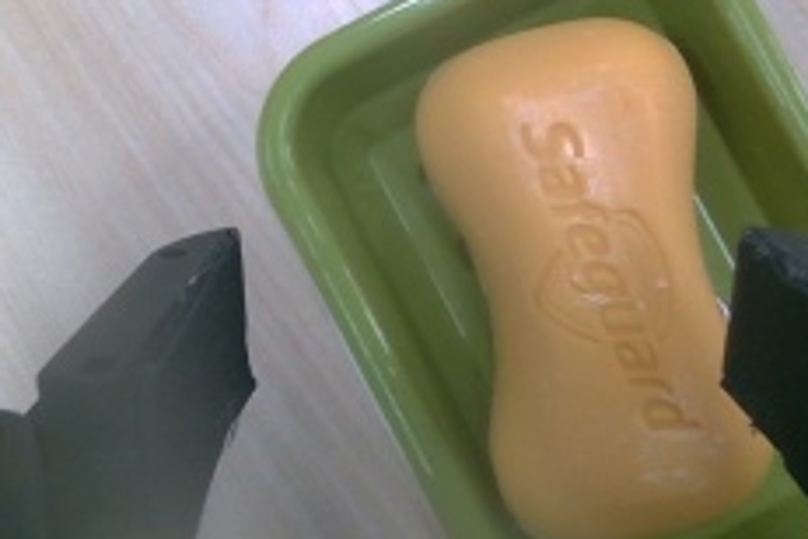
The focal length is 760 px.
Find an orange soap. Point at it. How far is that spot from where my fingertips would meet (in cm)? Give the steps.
Where the fingertips would meet: at (482, 274), depth ≈ 11.2 cm
Orange soap: at (631, 453), depth ≈ 12.6 cm
Forward = object depth - fingertip depth = 12.6 - 11.2 = 1.4 cm
Right of the fingertips ≈ 2.6 cm
Down from the fingertips ≈ 3.1 cm
Straight-line distance = sqrt(forward^2 + right^2 + down^2) = sqrt(1.4^2 + 2.6^2 + 3.1^2) = 4.3 cm
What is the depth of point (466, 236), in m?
0.138
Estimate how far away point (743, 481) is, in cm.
12.9
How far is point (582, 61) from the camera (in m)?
0.131
